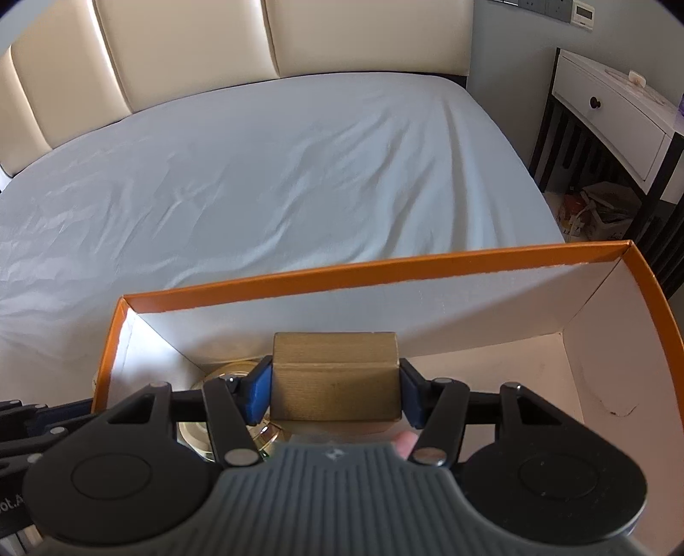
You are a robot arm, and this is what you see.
I want to know how far the spot at pixel 411,312 is from the camera.
Answer:
around 17.0 cm
Work out how far the spot at pixel 604,247 is from the camera's viewpoint.
Answer:
around 13.0 cm
How far does the spot at pixel 437,245 lie from the point of view of this shot?
Answer:
around 28.9 cm
how far is it the spot at pixel 437,245 to the spot at pixel 280,476
Answer:
around 27.2 cm
How much farther from the camera is the spot at pixel 346,191 than the spot at pixel 280,476?
Answer:
around 30.5 cm
